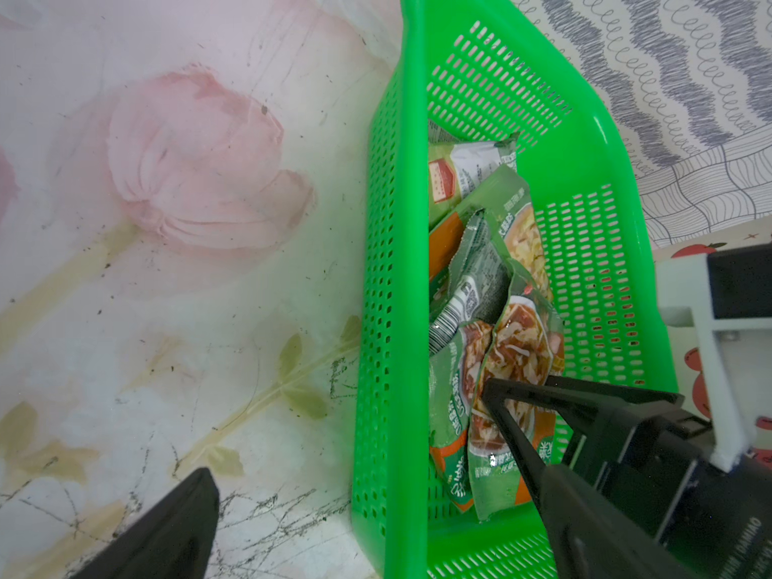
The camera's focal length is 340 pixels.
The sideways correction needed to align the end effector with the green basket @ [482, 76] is 0.081 m to the right.
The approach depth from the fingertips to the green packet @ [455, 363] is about 0.087 m.
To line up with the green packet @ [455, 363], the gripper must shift right.
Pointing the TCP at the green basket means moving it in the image up.
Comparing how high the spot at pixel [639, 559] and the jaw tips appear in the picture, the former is lower.
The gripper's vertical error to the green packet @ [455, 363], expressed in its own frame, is 0.027 m down.
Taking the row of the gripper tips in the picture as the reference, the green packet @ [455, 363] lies above it.
